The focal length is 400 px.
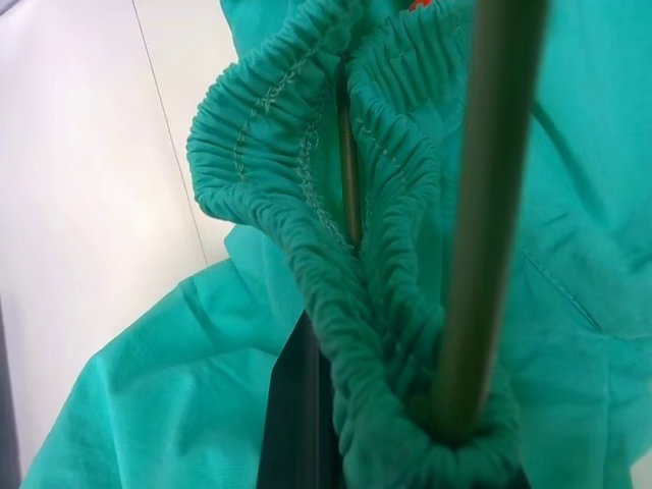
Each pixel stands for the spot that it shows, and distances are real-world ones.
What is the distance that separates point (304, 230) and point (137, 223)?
18.2 cm

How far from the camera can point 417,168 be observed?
95mm

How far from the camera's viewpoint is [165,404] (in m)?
0.117

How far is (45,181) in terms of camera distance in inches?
10.94

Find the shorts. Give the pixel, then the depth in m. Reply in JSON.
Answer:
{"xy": [306, 234], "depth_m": 0.067}

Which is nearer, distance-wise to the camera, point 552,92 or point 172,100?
point 552,92

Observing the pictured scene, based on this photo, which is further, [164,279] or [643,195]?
[164,279]

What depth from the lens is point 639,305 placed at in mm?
116

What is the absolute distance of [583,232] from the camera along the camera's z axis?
0.401 feet

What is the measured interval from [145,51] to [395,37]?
0.573 ft

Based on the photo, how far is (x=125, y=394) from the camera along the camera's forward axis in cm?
12.0

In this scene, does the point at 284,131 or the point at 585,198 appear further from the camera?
the point at 585,198

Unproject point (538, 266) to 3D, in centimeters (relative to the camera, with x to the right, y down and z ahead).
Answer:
(6.6, 0.6, 12.3)

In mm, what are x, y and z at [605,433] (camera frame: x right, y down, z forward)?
(80, 53, 113)

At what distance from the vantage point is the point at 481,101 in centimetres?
5.6

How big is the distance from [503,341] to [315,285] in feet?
0.274

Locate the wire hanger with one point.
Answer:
[490, 214]

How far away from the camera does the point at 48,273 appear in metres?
0.270

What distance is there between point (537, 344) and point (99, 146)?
252 mm
